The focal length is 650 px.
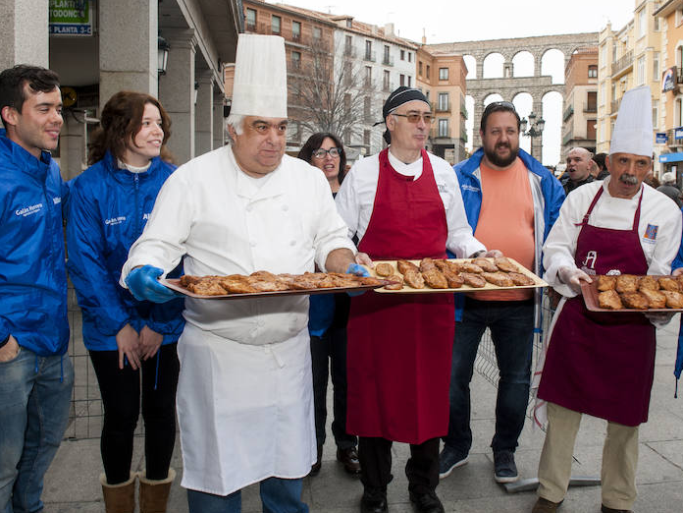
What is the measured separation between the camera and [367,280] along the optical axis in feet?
8.59

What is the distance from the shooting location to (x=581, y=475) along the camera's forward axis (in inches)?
156

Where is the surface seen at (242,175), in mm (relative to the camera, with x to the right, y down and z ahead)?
(-414, -341, 2741)

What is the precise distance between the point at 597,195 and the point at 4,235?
9.45 feet

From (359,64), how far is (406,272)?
60.3 meters

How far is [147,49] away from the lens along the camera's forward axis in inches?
279

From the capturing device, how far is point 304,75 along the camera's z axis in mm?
42627

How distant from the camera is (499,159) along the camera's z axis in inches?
156

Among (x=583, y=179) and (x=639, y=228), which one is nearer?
(x=639, y=228)

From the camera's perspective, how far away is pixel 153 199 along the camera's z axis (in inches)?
126

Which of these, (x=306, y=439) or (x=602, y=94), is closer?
(x=306, y=439)

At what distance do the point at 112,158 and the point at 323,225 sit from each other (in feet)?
3.56

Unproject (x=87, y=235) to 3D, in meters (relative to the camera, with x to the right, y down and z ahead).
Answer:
(-1.17, -0.10, 3.05)

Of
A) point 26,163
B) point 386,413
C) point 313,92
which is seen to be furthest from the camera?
point 313,92

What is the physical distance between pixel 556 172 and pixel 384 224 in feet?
62.0

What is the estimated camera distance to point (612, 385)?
3.30 m

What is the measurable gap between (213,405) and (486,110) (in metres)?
2.53

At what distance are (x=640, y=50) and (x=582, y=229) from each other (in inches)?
1896

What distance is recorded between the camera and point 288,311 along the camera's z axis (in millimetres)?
2747

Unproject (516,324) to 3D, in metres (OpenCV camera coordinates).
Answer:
(1.07, 0.42, 3.92)

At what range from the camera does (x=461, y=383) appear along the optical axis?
3961 mm

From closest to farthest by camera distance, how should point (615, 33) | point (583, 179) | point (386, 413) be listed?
point (386, 413) < point (583, 179) < point (615, 33)

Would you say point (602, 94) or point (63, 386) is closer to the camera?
point (63, 386)
